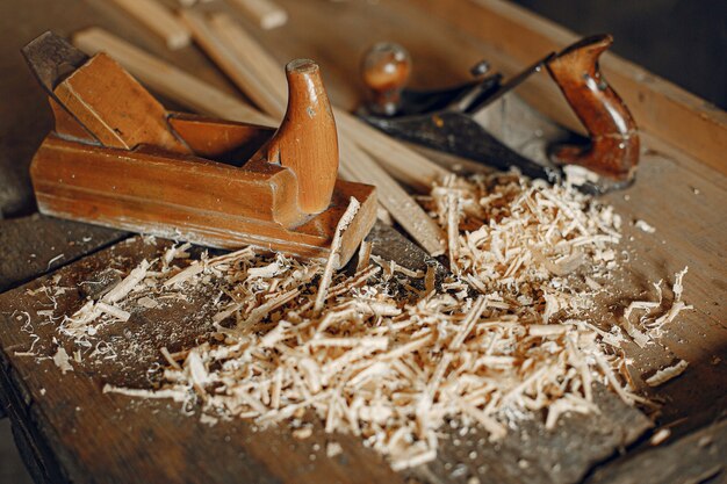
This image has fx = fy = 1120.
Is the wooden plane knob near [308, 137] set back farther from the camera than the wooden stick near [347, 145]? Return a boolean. false
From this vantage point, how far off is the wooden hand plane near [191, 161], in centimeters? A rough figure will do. about 73 cm
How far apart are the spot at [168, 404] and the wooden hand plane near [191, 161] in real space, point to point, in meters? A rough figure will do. about 0.16 m
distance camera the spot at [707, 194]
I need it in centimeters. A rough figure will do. about 82 cm
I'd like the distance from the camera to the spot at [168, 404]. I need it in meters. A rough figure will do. about 0.66 m
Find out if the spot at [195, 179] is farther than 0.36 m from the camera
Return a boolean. true
